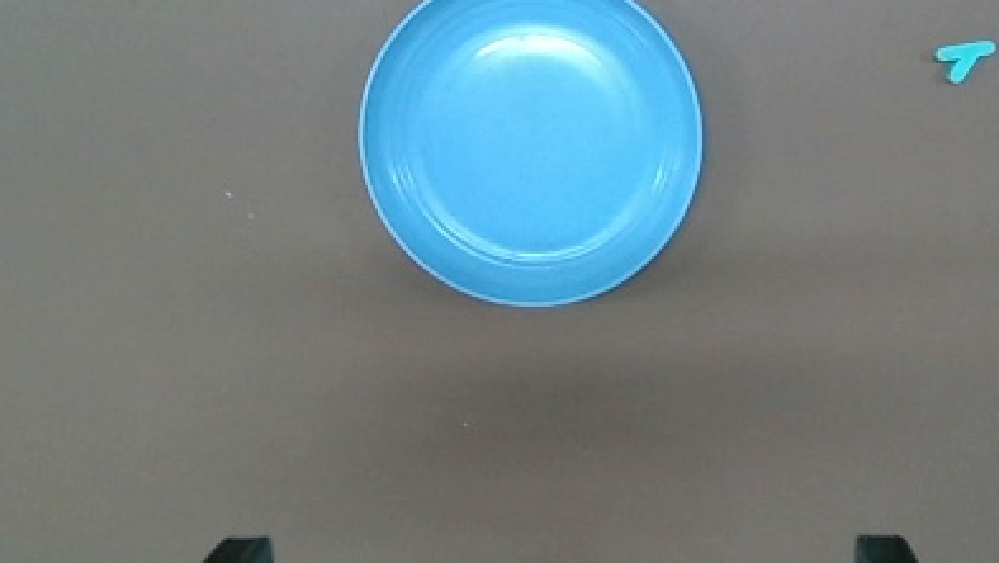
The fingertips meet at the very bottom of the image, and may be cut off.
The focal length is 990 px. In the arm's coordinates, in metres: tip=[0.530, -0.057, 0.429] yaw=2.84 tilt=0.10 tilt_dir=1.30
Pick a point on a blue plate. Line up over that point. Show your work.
Blue plate: pixel (528, 100)
Spot straight below the gripper: (609, 158)
Gap right in the image ≈ -0.047 m
Gap up in the image ≈ 0.036 m
Image right, in the arm's axes = (cos(yaw), sin(yaw)) = (cos(2.84), sin(2.84)) = (-0.955, 0.297)
Image up, in the arm's axes = (-sin(yaw), cos(yaw)) = (-0.297, -0.955)
Move = gap right * image right + gap up * image up = -0.047 * (-0.955, 0.297) + 0.036 * (-0.297, -0.955) = (0.034, -0.048) m
Goal = tip + move = (0.530, -0.057) + (0.034, -0.048) = (0.564, -0.105) m
Length of the move = sqrt(0.034^2 + (-0.048)^2) = 0.059 m
Lined up before the move (within 0.02 m)? 0.059 >= 0.02, so no
